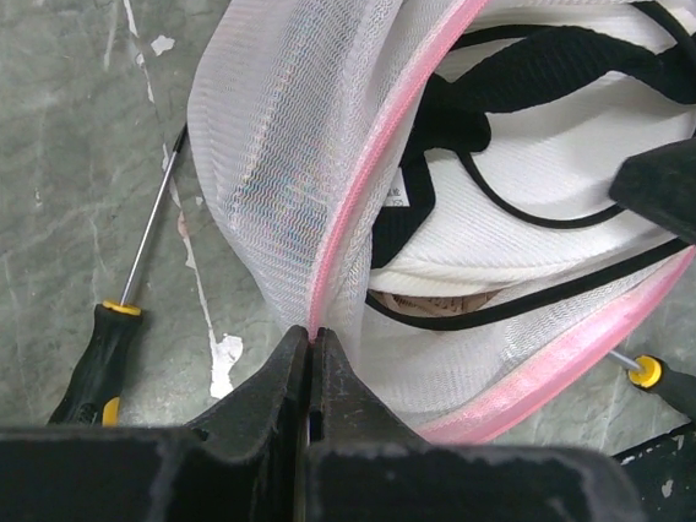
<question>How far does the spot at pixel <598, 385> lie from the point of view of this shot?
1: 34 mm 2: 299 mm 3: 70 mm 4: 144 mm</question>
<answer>2</answer>
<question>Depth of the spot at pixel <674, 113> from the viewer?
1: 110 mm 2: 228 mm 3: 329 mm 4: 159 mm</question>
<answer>4</answer>
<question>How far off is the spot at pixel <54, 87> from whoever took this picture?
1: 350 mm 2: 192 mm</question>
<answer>2</answer>
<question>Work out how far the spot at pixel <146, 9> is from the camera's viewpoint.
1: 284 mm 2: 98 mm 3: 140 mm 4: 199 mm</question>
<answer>4</answer>
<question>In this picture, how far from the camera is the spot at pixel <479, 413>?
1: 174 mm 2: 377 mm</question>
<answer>1</answer>
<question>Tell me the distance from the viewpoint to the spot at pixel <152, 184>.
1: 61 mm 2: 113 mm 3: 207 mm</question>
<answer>3</answer>
